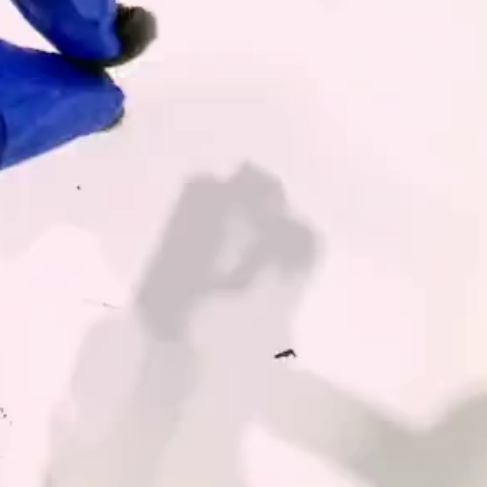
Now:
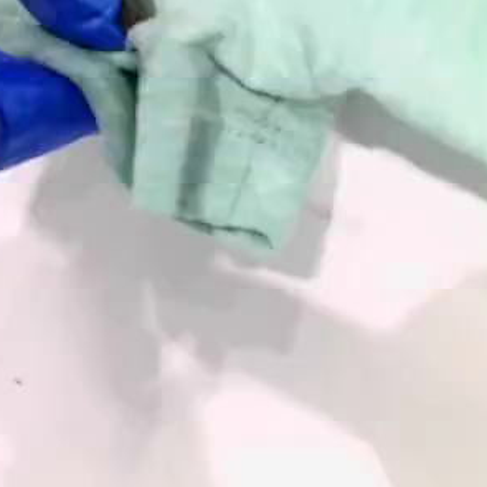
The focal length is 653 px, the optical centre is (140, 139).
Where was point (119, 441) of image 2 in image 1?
[152, 228]
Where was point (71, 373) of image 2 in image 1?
[124, 187]
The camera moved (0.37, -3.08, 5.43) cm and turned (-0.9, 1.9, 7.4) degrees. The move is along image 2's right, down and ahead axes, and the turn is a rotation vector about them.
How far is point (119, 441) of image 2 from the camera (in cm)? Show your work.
In image 1: (152, 228)
Lens distortion: small
Corrected for the turn = (152, 228) rotated by (0.9, -1.9, -7.4) degrees = (141, 217)
Disparity in y = 217 - 441 = -224 px
Pixels from centre = 217 - 139 = 78 px
Depth = (focal length * move down - pixels from centre * move ahead) / disparity = (653 * (-3.08) - 78 * 5.43) / (-224) = (-2011.24 - 423.54) / (-224) = -2434.78 / (-224) = 10.9 cm
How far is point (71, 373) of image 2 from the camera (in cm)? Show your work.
In image 1: (124, 187)
Lens distortion: small
Corrected for the turn = (124, 187) rotated by (0.9, -1.9, -7.4) degrees = (108, 180)
Disparity in y = 180 - 373 = -193 px
Pixels from centre = 180 - 139 = 41 px
Depth = (focal length * move down - pixels from centre * move ahead) / disparity = (653 * (-3.08) - 41 * 5.43) / (-193) = (-2011.24 - 222.63) / (-193) = -2233.87 / (-193) = 11.6 cm
